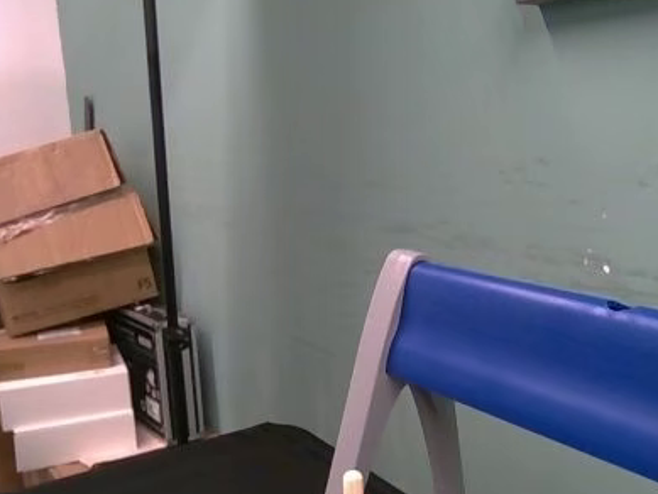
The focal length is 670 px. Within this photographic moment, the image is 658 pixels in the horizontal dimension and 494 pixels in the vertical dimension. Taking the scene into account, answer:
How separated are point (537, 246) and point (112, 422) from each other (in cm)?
121.9

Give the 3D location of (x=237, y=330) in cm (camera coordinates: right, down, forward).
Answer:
(-21.3, 19.6, 153.7)

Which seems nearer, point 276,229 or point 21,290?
point 276,229

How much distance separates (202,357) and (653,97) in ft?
4.284

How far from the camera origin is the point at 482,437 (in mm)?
931

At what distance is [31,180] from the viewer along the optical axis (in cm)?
164.1

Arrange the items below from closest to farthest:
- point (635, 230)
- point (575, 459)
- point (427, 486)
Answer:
point (635, 230) < point (575, 459) < point (427, 486)

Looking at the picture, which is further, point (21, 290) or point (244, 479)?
point (21, 290)

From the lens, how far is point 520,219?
0.842m

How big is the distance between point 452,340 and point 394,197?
0.685m

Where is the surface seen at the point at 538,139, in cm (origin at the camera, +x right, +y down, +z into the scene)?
(24.8, -12.6, 80.8)

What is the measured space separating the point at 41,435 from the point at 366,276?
0.979 m

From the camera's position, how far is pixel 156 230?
1844 mm

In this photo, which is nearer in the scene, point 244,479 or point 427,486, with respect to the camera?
point 244,479

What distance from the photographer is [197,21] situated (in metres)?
1.511

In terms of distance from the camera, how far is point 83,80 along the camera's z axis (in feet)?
7.513

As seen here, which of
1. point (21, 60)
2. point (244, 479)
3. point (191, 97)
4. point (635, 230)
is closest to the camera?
point (244, 479)

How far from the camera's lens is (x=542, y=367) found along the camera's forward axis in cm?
31.8

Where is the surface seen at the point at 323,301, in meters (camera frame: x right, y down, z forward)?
(-0.010, 0.103, 1.232)

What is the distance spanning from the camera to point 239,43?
1.374 meters

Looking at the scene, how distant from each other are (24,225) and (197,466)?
1127 mm

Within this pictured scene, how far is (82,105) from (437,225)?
177.5cm

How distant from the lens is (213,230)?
157.3 cm
